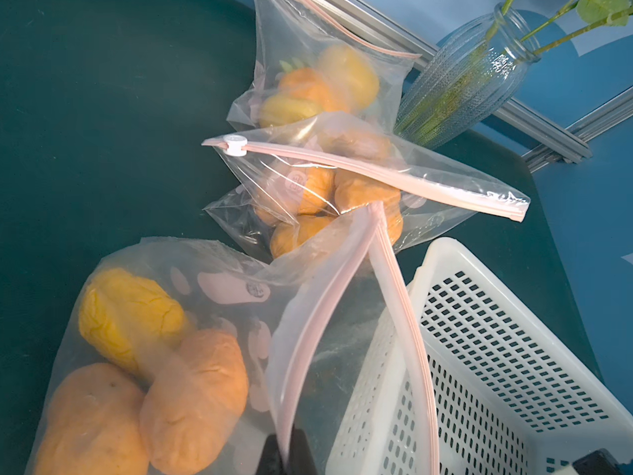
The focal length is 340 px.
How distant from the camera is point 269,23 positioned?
0.374 meters

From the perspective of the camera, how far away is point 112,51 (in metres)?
0.314

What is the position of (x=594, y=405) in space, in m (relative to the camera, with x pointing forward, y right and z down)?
(0.404, 0.310, 0.176)

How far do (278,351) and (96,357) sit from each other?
167mm

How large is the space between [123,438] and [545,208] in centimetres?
81.1

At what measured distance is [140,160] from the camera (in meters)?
0.292

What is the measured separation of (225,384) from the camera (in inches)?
7.31

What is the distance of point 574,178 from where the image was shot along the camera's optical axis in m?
0.704

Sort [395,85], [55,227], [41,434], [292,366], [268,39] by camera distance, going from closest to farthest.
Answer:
1. [292,366]
2. [41,434]
3. [55,227]
4. [268,39]
5. [395,85]

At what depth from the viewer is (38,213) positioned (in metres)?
0.234

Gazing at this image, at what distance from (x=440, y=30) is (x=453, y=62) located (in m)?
0.156

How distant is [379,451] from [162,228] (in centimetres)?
22.8

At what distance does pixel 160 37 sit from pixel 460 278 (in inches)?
15.68

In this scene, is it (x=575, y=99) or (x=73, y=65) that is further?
(x=575, y=99)

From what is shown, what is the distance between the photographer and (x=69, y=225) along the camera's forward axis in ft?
0.797

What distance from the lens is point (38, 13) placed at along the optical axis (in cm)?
28.6

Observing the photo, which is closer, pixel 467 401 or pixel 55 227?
pixel 55 227

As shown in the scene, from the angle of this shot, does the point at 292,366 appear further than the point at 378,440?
No

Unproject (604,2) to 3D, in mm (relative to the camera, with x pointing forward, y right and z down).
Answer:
(371, 290, -223)

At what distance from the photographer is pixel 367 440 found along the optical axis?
206 millimetres

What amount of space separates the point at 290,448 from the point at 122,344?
16.2 cm

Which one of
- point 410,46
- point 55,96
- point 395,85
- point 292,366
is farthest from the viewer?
point 410,46

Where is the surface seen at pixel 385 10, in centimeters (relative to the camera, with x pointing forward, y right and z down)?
(49.4, 9.6, -30.5)
